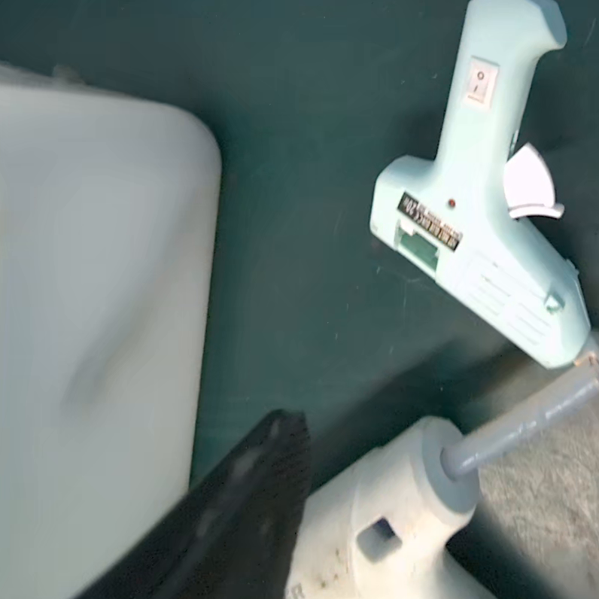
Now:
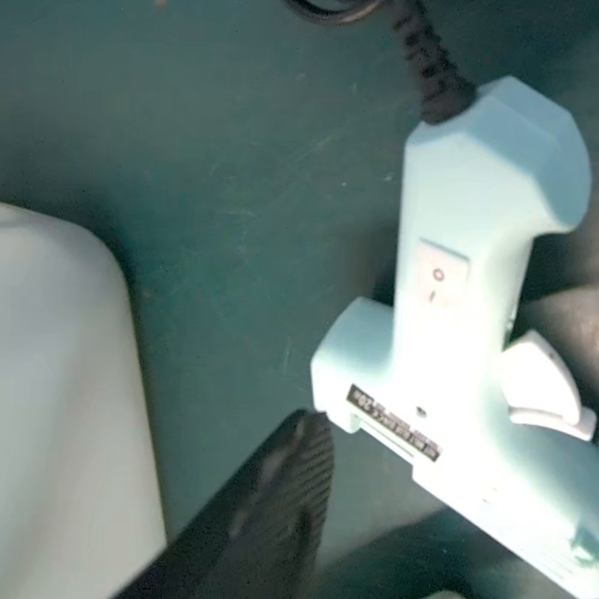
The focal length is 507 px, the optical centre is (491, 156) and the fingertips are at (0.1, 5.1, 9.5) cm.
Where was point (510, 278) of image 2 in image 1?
[519, 96]
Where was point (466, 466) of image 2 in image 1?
[477, 248]
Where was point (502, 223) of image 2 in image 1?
[522, 42]
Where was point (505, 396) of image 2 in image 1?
[506, 199]
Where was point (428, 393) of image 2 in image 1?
[459, 187]
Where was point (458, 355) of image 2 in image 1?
[483, 149]
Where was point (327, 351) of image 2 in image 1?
[386, 177]
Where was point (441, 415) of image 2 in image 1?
[465, 203]
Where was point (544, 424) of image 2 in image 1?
[532, 212]
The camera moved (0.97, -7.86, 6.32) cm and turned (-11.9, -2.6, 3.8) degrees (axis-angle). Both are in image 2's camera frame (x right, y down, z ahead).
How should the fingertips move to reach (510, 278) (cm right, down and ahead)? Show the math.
Match in image 1: (519, 96)
Lens distortion: small
Without the rotation = (519, 96) rotated by (11.9, 2.6, -3.8) degrees = (536, -18)
Shift in y = -18 - 278 = -296 px
Pixels from centre = -18 - 156 = -174 px
Depth = (focal length * move down - pixels from centre * move ahead) / shift = (507 * (-7.86) - (-174) * 6.32) / (-296) = (-3985.02 - (-1099.68)) / (-296) = -2885.34 / (-296) = 9.7 cm
Right of the camera ~ 0.4 cm
Down from the camera ~ 2.2 cm
From the fingertips = (right, down, depth) - fingertips = (0.4, 2.2, 9.7) - (0.1, 5.1, 9.5) = (0.3, -2.9, 0.2) cm
If I closed now, would that point be between the fingertips? no
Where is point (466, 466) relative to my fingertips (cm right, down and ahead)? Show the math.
Match in image 1: (477, 248)
Lens distortion: small
Without the rotation = (477, 248) rotated by (11.9, 2.6, -3.8) degrees = (503, 142)
Shift in y = 142 - 466 = -324 px
Pixels from centre = 142 - 156 = -14 px
Depth = (focal length * move down - pixels from centre * move ahead) / shift = (507 * (-7.86) - (-14) * 6.32) / (-324) = (-3985.02 - (-88.48)) / (-324) = -3896.54 / (-324) = 12.0 cm
Right of the camera ~ -0.6 cm
Down from the camera ~ 6.9 cm
From the fingertips = (right, down, depth) - fingertips = (-0.6, 6.9, 12.0) - (0.1, 5.1, 9.5) = (-0.7, 1.8, 2.5) cm
If I closed now, would that point be between the fingertips? no
